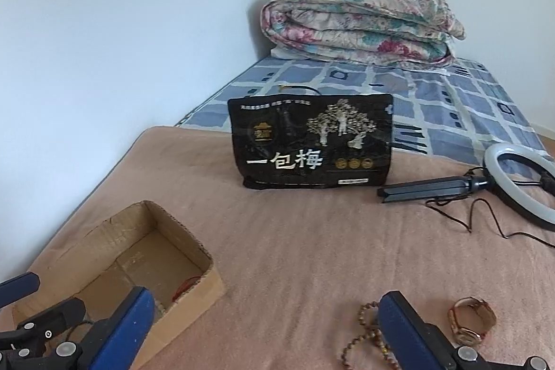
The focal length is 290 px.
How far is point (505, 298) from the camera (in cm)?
26.3
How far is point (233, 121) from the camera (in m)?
0.407
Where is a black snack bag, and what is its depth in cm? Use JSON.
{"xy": [288, 139], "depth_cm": 41.2}
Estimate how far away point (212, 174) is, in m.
0.509
